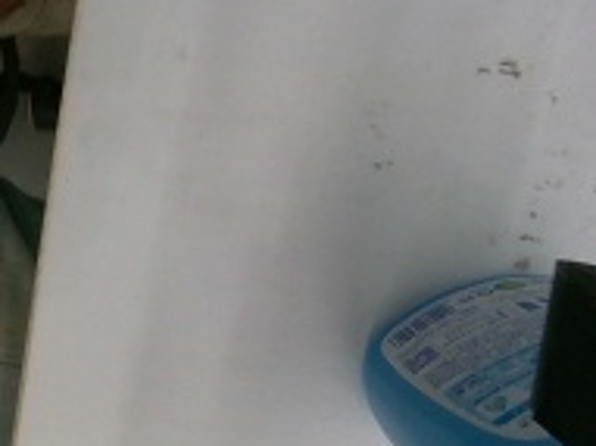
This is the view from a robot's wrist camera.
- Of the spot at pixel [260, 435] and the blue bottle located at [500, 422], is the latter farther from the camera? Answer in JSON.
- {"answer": false}
